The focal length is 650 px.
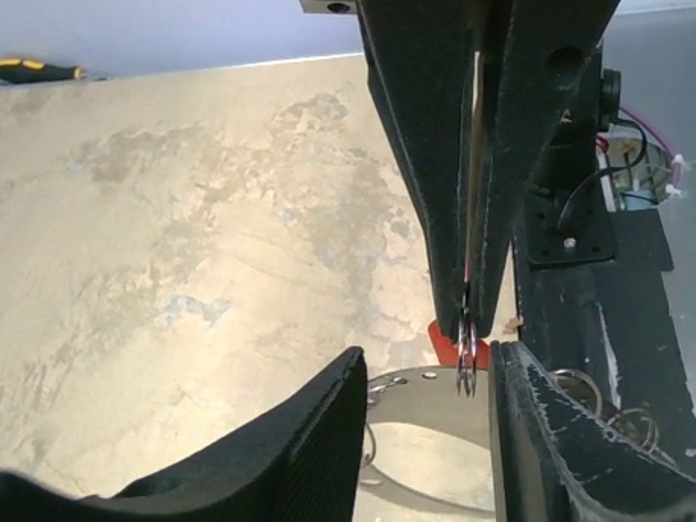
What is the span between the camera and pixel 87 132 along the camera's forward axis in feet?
2.545

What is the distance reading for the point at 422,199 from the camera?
0.137 m

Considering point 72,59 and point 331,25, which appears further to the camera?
point 72,59

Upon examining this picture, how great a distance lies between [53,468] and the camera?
0.509 meters

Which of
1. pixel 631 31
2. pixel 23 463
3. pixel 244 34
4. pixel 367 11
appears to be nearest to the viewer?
pixel 367 11

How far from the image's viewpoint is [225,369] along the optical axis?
0.526 meters

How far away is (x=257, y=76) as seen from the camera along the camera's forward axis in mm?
774

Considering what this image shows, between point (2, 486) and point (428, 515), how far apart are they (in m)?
0.411

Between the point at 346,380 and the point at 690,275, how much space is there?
1.408 feet

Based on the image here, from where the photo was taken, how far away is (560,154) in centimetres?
47.2

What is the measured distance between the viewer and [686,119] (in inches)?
22.20

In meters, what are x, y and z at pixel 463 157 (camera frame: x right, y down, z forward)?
(0.024, -0.021, 0.131)

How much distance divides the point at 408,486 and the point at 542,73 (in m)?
0.362

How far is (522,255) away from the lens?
51.6 centimetres

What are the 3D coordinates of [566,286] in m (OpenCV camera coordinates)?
(0.169, 0.020, 0.487)

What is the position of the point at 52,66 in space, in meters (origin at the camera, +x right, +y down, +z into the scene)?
(-0.367, -0.247, 0.897)

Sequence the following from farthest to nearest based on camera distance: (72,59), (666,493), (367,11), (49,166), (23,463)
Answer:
(72,59), (49,166), (23,463), (367,11), (666,493)

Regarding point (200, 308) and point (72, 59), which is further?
point (72, 59)

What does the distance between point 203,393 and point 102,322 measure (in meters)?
0.129

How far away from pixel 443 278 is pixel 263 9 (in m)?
0.724

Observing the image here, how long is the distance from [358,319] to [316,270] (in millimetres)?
67

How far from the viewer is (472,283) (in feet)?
0.496
